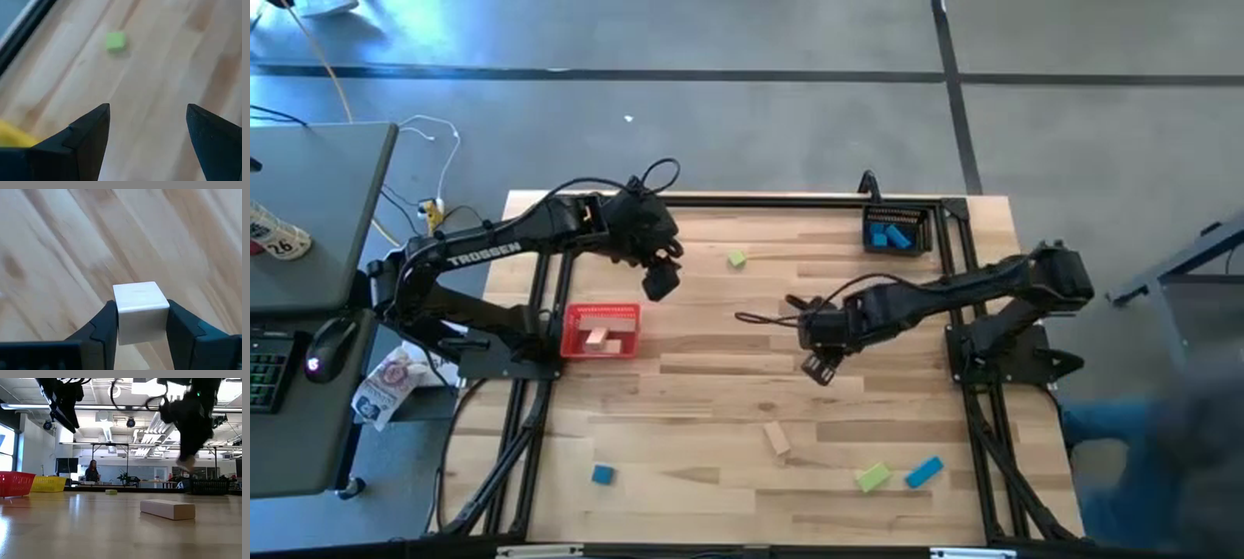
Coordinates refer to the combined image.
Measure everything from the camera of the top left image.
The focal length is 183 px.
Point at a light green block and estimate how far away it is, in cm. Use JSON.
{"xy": [116, 41], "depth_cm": 32.0}
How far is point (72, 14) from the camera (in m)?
0.347
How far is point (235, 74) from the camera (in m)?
0.327
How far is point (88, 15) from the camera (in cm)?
34.7
